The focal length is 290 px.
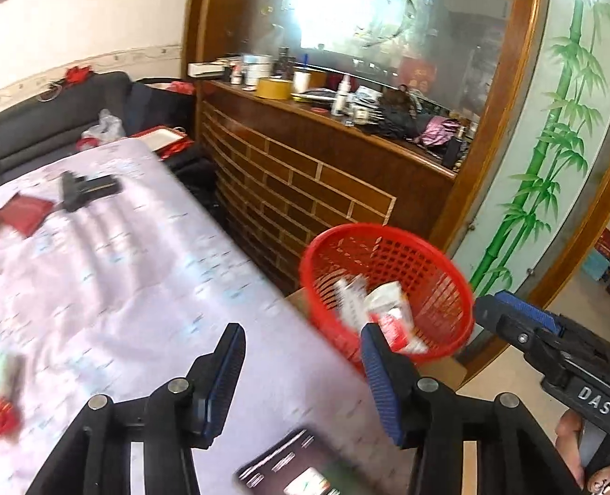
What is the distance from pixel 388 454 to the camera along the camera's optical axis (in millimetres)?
183

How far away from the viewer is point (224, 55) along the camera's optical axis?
1.076 m

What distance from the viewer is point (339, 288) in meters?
0.376

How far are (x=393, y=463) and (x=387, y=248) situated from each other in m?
0.281

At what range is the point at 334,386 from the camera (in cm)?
23.3

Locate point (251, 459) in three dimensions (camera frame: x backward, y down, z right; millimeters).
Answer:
(-172, 163, -41)

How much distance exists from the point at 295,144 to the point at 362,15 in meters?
0.442

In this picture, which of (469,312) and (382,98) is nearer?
(469,312)

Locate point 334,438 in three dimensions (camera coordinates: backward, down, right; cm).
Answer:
(-19.2, 15.4, 2.4)

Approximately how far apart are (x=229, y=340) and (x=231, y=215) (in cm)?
105.6

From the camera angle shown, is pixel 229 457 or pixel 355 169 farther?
pixel 355 169

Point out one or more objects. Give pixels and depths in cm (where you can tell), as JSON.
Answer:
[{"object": "desk", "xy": [143, 281], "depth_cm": 28.5}, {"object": "dark printed packet", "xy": [305, 480], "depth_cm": 15.9}, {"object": "red flat case", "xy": [24, 216]}, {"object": "red basket", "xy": [387, 296], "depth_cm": 36.8}]

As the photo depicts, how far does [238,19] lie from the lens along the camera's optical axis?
96.2 cm

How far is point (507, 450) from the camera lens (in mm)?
42

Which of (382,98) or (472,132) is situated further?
(382,98)

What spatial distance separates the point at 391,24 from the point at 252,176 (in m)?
0.635

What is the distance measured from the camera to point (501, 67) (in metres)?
0.324

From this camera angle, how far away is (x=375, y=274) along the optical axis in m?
0.410
